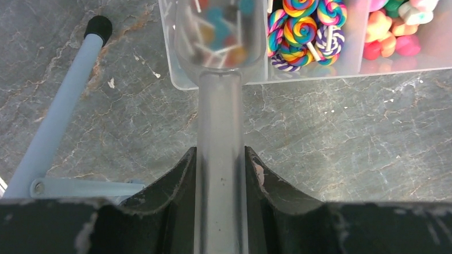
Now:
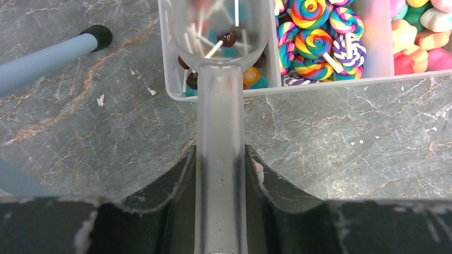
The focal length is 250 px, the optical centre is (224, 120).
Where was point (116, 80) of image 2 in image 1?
[123, 65]
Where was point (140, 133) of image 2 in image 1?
[151, 109]
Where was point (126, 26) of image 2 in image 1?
[123, 12]
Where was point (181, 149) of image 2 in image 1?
[187, 121]
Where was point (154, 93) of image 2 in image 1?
[159, 76]
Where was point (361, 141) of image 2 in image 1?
[332, 111]
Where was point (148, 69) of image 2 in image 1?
[151, 54]
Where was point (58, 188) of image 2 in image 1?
[90, 152]
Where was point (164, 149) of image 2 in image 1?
[173, 121]
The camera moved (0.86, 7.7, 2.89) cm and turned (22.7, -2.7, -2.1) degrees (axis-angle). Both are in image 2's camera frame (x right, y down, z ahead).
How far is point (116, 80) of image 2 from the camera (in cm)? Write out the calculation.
Match in image 1: (123, 65)
Lens distortion: small
With the camera's turn undone = (123, 65) rotated by (-22.7, 2.7, 2.1) degrees = (138, 162)
Disparity in y = 162 - 80 = 82 px
Pixels from centre = 162 - 120 = 42 px
Depth = (focal length * move down - pixels from centre * move ahead) / disparity = (250 * 7.7 - 42 * 2.89) / 82 = (1925 - 121.38) / 82 = 1803.62 / 82 = 22.0 cm
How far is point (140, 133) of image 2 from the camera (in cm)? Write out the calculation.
Match in image 1: (151, 109)
Lens distortion: small
With the camera's turn undone = (151, 109) rotated by (-22.7, 2.7, 2.1) degrees = (158, 209)
Disparity in y = 209 - 133 = 76 px
Pixels from centre = 209 - 120 = 89 px
Depth = (focal length * move down - pixels from centre * move ahead) / disparity = (250 * 7.7 - 89 * 2.89) / 76 = (1925 - 257.21) / 76 = 1667.79 / 76 = 21.9 cm
